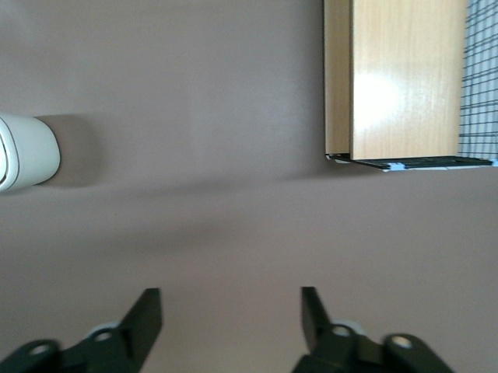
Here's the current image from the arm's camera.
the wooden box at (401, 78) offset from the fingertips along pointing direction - 28.8 cm.
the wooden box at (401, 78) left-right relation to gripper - Right.
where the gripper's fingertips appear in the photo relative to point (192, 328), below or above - Above.
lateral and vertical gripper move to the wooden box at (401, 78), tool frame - 21.7 cm to the right, 17.1 cm up.
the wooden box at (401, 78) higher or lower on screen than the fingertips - Higher.
